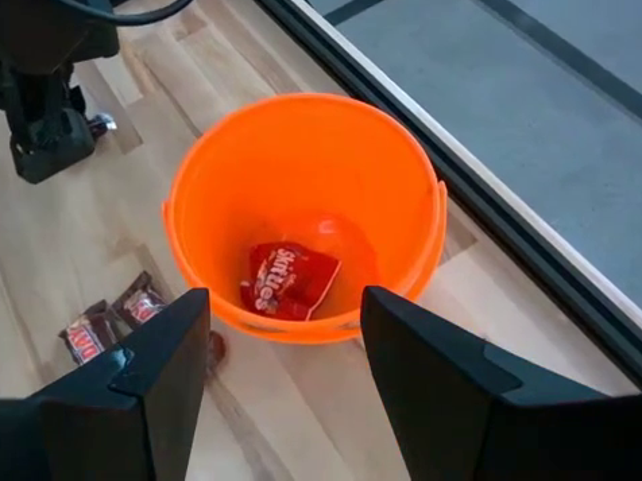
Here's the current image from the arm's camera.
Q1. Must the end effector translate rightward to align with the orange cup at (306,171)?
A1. Yes.

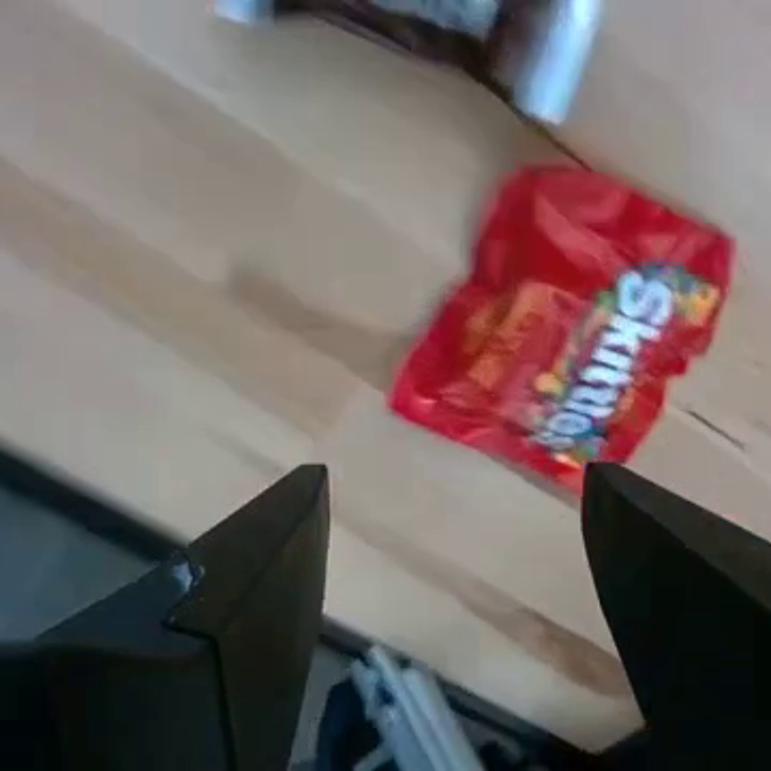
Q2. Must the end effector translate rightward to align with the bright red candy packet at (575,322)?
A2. Yes.

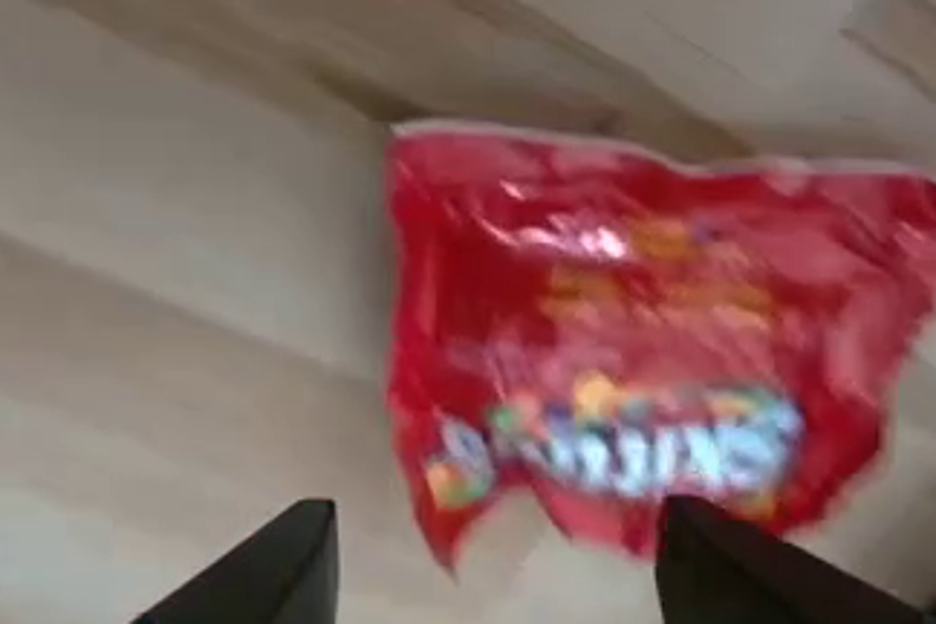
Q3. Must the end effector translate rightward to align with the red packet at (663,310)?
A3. Yes.

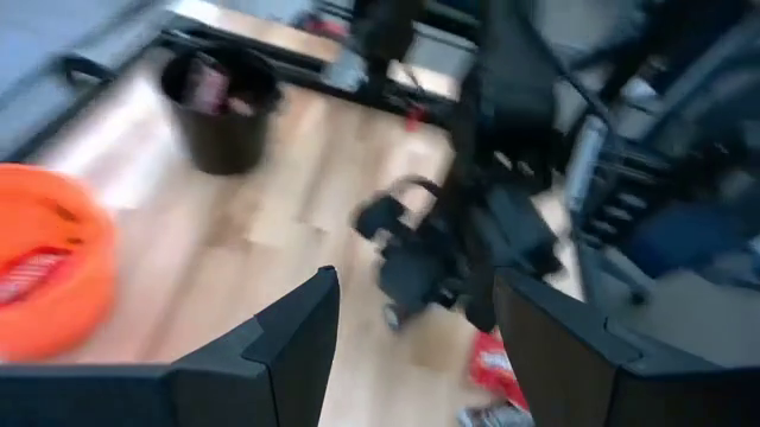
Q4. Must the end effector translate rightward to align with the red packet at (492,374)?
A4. Yes.

